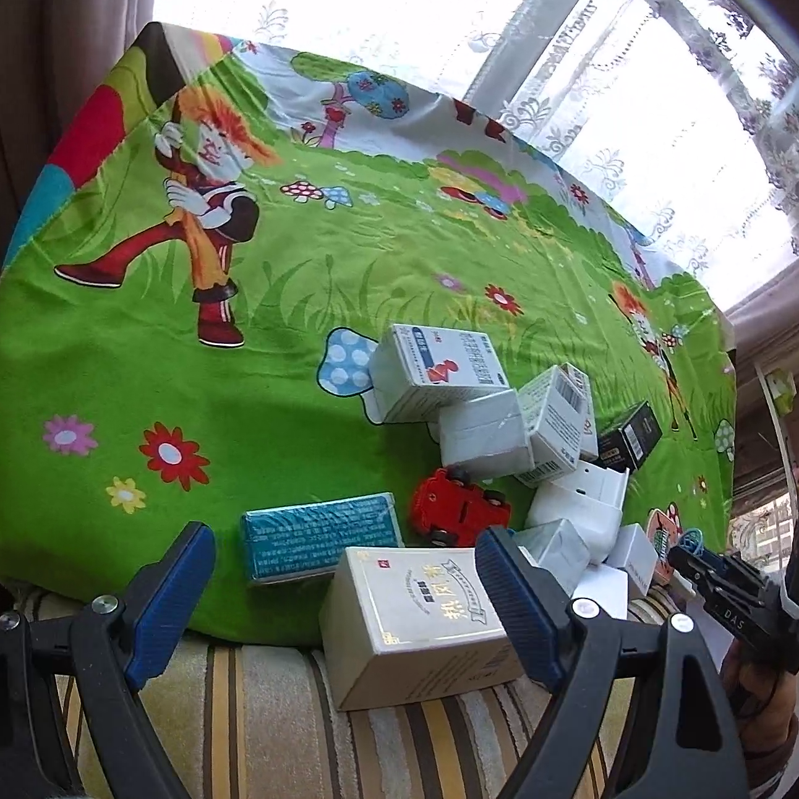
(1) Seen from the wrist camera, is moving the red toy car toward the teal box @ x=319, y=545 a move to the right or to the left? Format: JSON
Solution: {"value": "left"}
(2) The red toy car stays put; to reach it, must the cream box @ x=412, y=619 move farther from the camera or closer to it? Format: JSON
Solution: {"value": "farther"}
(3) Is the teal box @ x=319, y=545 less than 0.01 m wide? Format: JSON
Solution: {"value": false}
